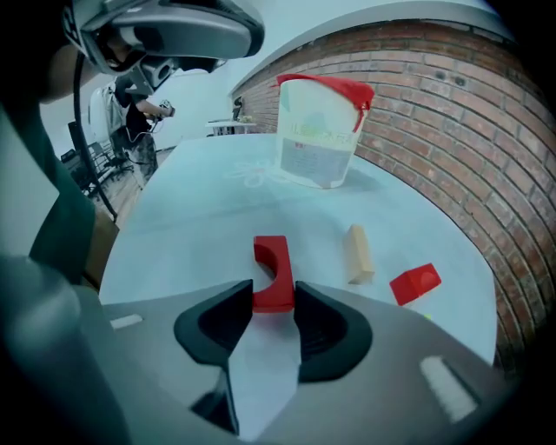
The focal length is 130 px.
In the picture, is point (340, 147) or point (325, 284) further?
point (340, 147)

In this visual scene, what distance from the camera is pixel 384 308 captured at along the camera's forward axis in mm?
98

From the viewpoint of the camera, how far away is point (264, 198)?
8.79 inches

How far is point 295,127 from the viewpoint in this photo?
0.198m

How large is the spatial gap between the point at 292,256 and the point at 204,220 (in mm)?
131

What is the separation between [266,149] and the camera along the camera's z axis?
44.9 cm

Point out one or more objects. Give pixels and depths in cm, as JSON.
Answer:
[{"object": "pale blue bench", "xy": [199, 208], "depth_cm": 19.4}, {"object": "red arch block", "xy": [271, 259], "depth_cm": 11.7}]

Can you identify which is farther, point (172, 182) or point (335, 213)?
point (172, 182)

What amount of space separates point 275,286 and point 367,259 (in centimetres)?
9.2

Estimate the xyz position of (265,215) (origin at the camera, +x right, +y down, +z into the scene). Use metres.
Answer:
(-0.016, -0.005, 0.191)

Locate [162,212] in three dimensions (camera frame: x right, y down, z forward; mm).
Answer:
(-191, -11, 180)

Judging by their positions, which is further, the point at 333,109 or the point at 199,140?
the point at 199,140

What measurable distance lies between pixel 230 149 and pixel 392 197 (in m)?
0.538

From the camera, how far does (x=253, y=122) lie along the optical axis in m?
1.699

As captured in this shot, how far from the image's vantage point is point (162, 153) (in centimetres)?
252.5

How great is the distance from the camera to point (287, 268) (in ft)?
0.344

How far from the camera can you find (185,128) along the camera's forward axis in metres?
2.529

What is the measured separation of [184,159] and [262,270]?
45.0 centimetres
